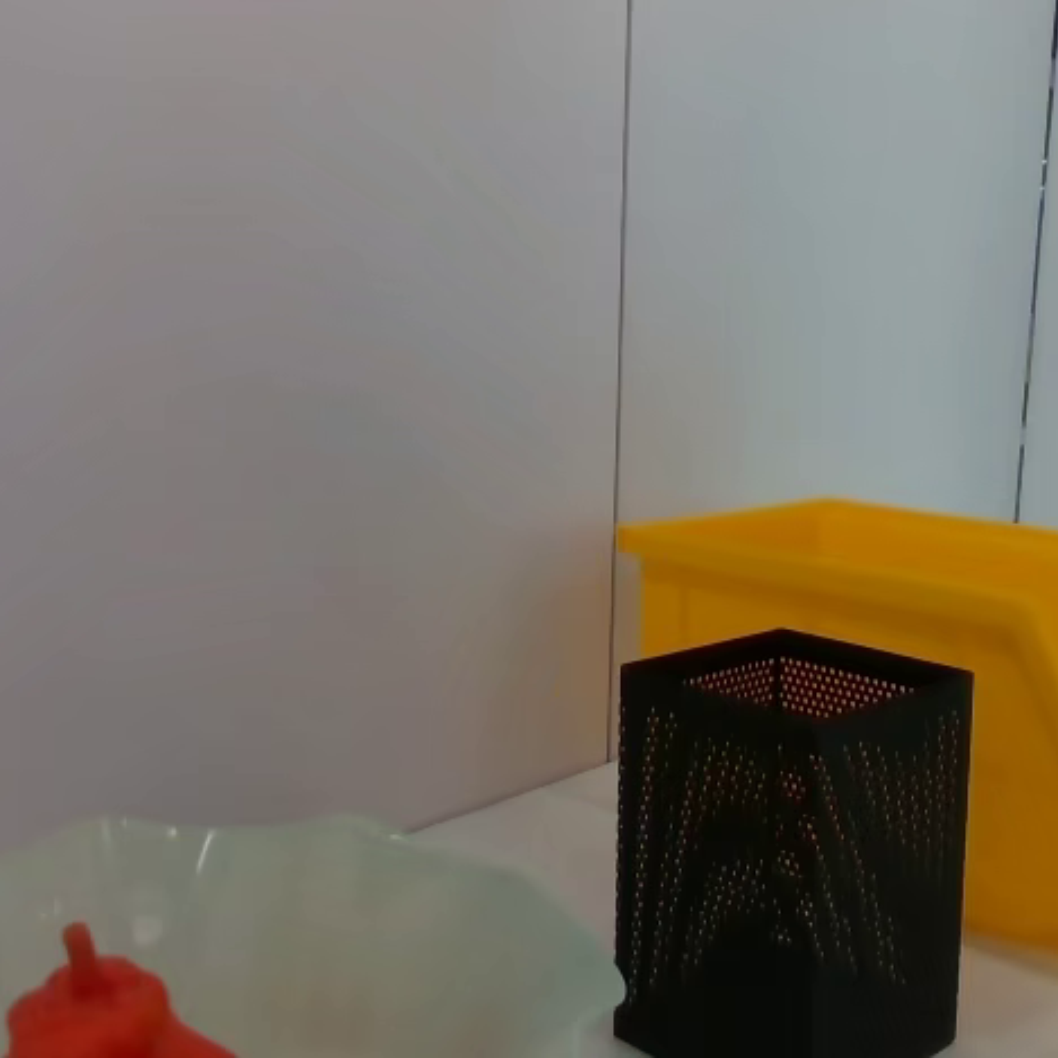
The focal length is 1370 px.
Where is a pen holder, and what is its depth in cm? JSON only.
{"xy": [790, 844], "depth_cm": 33.9}
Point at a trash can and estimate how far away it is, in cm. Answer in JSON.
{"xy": [998, 675], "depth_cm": 43.8}
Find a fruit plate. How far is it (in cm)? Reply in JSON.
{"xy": [323, 923], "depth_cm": 38.2}
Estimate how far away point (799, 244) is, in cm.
68.6
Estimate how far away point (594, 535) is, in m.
0.594
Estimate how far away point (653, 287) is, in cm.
60.4
